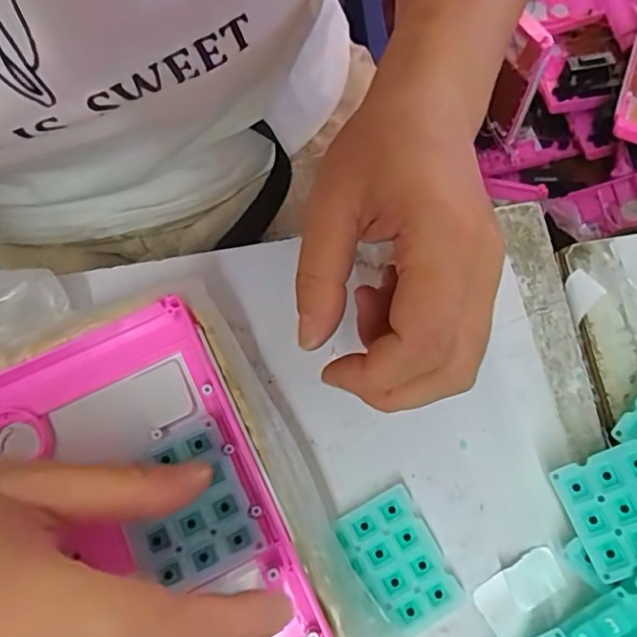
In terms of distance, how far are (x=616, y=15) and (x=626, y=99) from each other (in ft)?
0.551

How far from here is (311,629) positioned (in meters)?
0.226

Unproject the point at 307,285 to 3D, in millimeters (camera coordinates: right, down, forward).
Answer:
(-4, -13, 215)

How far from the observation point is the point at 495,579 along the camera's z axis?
26.6cm

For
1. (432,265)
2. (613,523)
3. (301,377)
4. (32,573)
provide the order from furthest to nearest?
(301,377), (613,523), (432,265), (32,573)

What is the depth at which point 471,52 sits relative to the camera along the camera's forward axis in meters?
0.245

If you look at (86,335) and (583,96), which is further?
(583,96)

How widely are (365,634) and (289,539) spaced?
5.1 cm

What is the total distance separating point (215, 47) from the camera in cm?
23.1

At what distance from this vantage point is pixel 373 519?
268 mm

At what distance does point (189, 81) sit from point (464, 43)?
0.117 metres

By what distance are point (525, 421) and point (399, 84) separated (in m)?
0.173

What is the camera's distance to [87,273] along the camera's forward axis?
305mm

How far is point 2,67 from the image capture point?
195mm

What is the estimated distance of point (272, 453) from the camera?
24.9 centimetres

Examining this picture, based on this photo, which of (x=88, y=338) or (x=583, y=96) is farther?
(x=583, y=96)

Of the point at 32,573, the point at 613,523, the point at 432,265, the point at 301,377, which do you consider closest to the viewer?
the point at 32,573

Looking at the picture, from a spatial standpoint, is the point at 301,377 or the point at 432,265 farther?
the point at 301,377

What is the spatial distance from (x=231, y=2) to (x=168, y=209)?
0.520 ft

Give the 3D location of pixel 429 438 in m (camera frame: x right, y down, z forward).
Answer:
(0.056, 0.061, 0.286)

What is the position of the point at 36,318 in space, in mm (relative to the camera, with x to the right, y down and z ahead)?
(-130, 0, 266)

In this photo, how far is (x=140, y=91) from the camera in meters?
0.229

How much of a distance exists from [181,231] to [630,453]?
0.949ft
